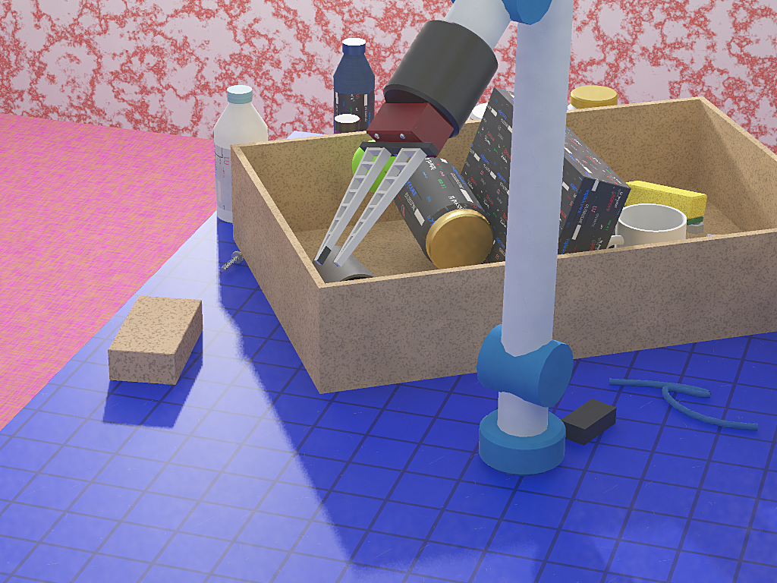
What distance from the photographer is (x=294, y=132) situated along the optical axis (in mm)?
2736

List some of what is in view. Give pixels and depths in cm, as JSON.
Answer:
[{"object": "jar", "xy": [445, 215], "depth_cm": 222.1}, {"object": "nut", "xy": [695, 228], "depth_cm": 243.4}]

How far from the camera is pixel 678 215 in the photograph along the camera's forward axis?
2244 mm

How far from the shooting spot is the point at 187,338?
2.132m

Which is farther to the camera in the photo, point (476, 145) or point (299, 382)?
point (476, 145)

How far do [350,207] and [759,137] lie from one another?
3198mm

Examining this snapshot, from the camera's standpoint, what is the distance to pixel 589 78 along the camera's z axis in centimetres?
475.7

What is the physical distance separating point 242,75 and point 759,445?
3198 millimetres

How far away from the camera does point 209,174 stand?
4.922 meters

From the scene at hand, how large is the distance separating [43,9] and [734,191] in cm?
301.9

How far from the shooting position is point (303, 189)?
7.915 ft

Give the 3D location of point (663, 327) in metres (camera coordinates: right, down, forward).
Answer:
(0.293, 0.038, 2.167)

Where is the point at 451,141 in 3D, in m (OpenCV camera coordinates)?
(0.076, -0.180, 2.443)

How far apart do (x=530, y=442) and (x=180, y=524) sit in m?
0.338

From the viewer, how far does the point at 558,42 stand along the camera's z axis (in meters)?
1.772

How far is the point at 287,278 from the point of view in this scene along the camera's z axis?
216.2 centimetres

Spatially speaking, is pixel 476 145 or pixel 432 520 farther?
pixel 476 145

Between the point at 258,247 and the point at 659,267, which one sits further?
the point at 258,247
